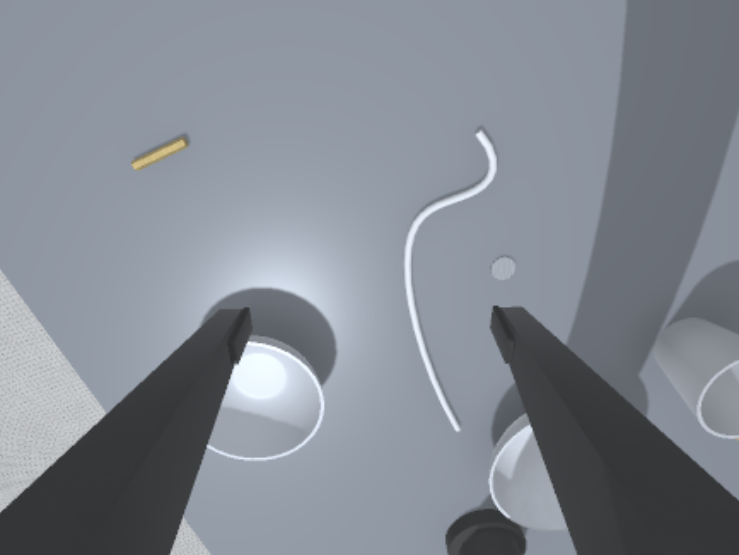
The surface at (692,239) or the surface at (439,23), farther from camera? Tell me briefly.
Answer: The surface at (692,239) is deeper.
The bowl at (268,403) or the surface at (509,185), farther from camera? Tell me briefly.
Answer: The bowl at (268,403) is deeper.
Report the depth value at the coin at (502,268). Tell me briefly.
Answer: Depth: 40.0 cm.
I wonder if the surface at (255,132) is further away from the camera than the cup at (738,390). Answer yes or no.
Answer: No
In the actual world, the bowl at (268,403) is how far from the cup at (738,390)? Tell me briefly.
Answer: Around 42.9 cm, point to point.
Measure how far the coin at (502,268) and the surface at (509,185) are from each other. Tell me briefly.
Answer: About 7.3 cm.
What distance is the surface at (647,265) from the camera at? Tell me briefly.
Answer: Its depth is about 40.7 cm.
